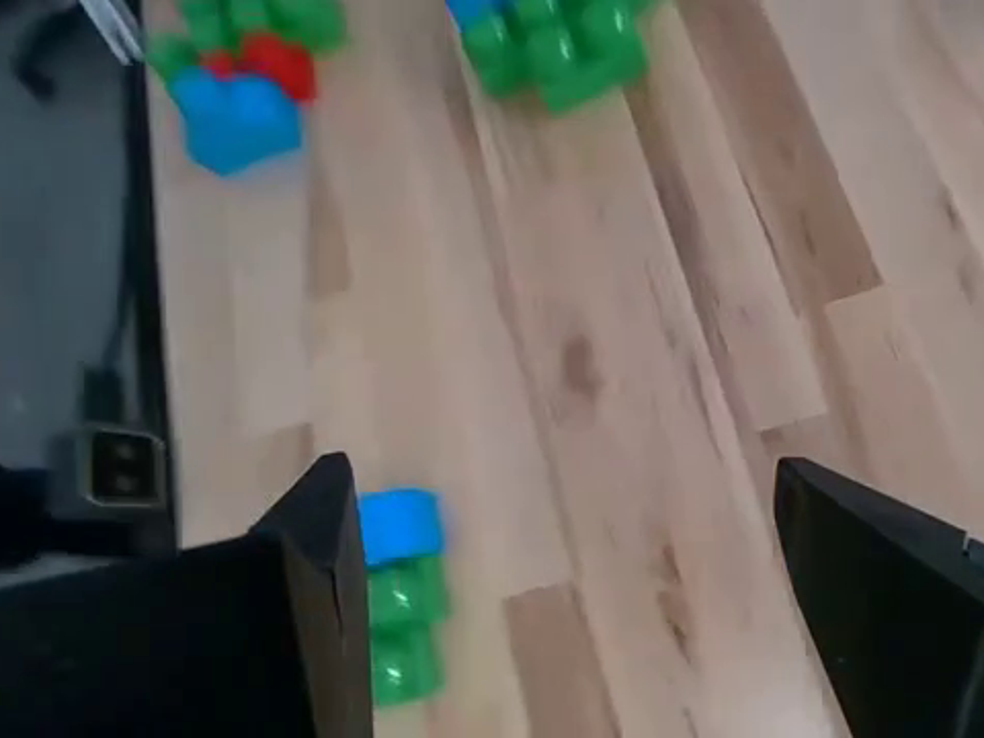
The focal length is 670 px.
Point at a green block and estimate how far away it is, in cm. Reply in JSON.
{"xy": [404, 585], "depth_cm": 30.5}
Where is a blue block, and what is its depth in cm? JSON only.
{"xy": [240, 113], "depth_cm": 39.1}
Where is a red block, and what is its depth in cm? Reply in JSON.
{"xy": [273, 58], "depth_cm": 40.2}
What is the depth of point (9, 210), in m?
0.47
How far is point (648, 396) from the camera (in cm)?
33.0
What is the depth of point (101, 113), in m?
0.47
